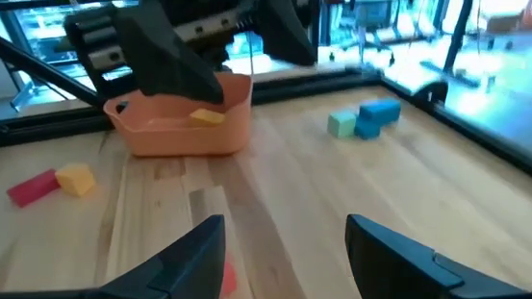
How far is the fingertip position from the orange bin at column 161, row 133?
Around 357 mm to the orange bin.

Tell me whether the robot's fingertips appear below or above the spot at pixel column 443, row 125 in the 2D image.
In the 2D image, the robot's fingertips are below the spot at pixel column 443, row 125.

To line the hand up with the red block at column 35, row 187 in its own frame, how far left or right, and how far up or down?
The gripper should go 298 mm left and 99 mm down.

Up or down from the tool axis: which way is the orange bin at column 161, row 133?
Go down.

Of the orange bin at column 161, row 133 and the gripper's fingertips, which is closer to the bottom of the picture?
The gripper's fingertips are closer to the bottom edge than the orange bin at column 161, row 133.

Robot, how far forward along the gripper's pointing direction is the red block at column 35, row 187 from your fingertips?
The red block at column 35, row 187: 267 mm.

